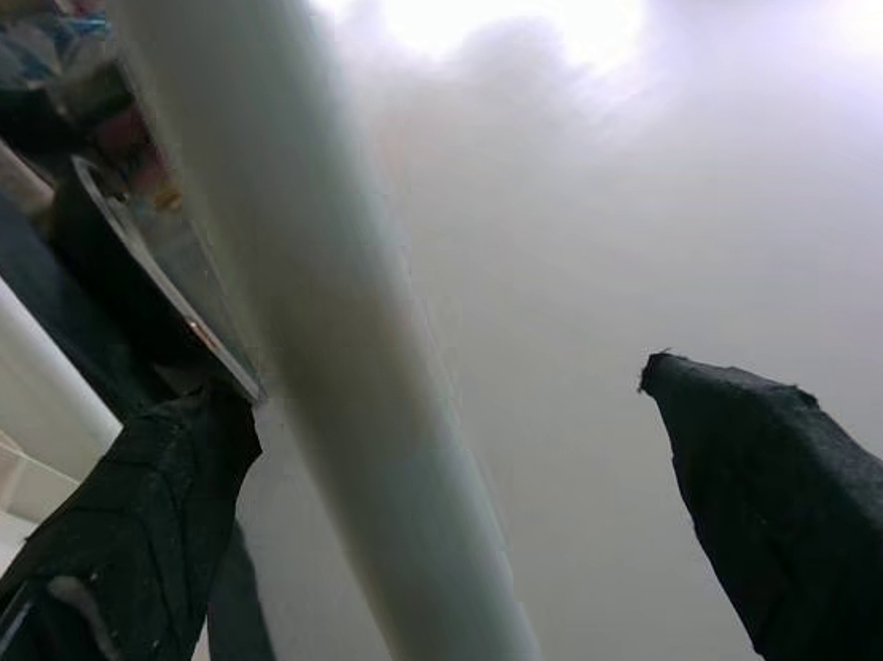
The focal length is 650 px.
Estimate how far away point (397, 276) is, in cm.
9.8
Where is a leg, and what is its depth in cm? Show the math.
Pixel: (300, 305)
Edges: (260, 345), (404, 287)
Span in the image = √((404 - 260)² + (345 - 287)²) = 155 px
Actual span ≈ 2.3 cm
Distance = focal length · actual span / span in the image = 650 · 2.3 / 155 = 9.6 cm
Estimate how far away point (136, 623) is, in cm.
6.7
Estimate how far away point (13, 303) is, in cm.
34.8
